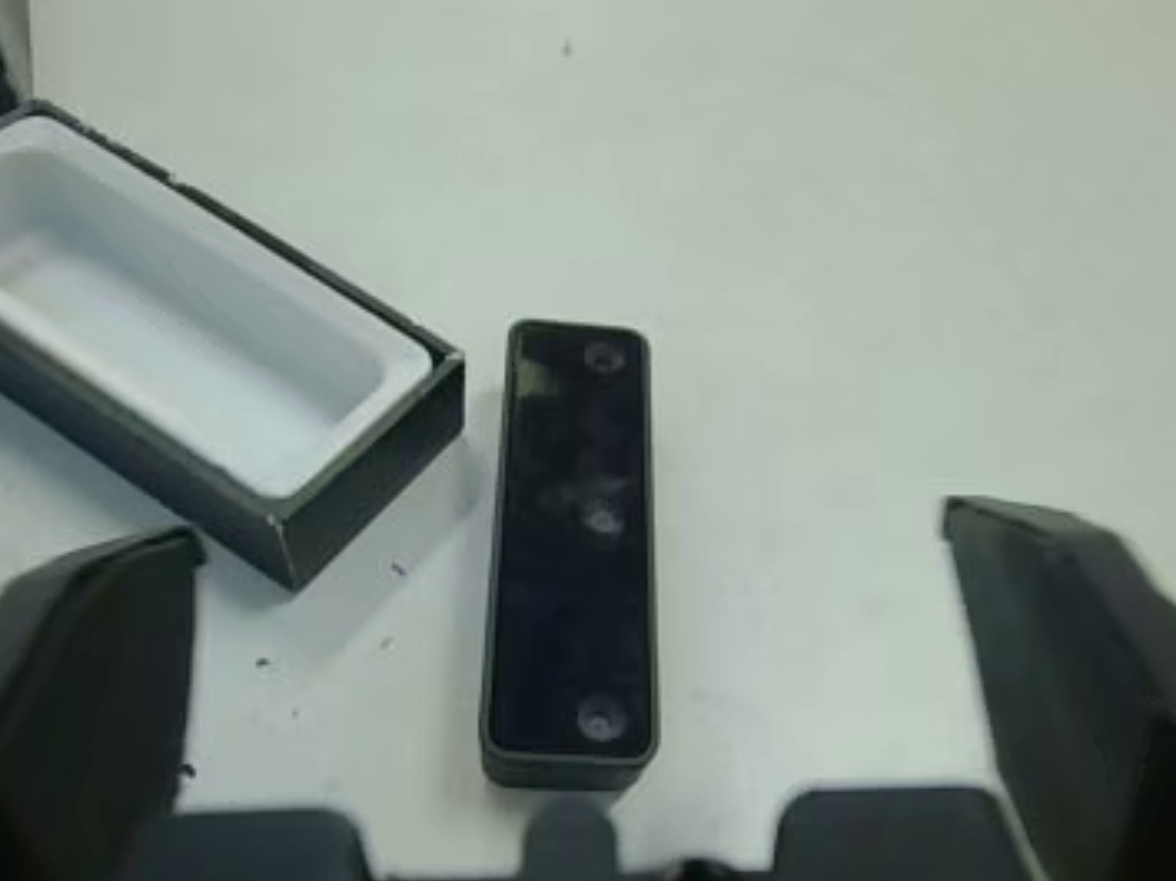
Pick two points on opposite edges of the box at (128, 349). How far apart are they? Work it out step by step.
True size ≈ 5.1 cm
Edge pixels: (70, 435), (225, 211)
Size in pixels = sqrt((225 - 70)^2 + (435 - 211)^2) = 272 px
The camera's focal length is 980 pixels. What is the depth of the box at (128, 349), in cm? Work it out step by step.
Distance from the camera = focal length * true size / size in pixels = 980 * 5.1 / 272 = 18.4 cm
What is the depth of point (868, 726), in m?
0.173
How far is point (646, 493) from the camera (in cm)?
17.1
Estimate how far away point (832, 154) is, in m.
0.258
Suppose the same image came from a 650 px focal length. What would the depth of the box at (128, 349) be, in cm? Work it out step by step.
Distance from the camera = focal length * true size / size in pixels = 650 * 5.1 / 272 = 12.2 cm
